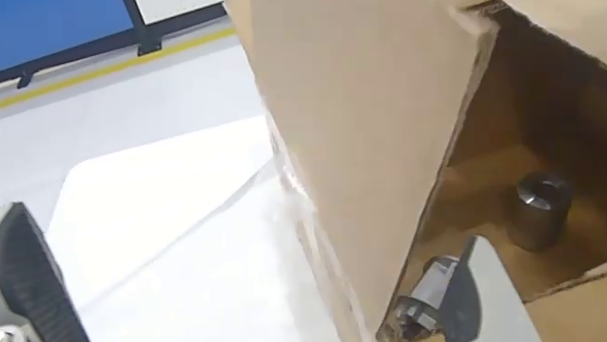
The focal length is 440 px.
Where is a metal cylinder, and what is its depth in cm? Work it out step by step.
Position in the image: (541, 212)
Endpoints: (525, 250), (550, 173)
Apparent size = sqrt((550 - 525)**2 + (250 - 173)**2) = 81 px
Actual size ~ 6.3 cm
Distance = focal length * actual size / apparent size = 440 * 6.3 / 81 = 34.2 cm
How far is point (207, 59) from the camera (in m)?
2.09
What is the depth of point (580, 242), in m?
0.34
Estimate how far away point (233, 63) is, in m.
1.99
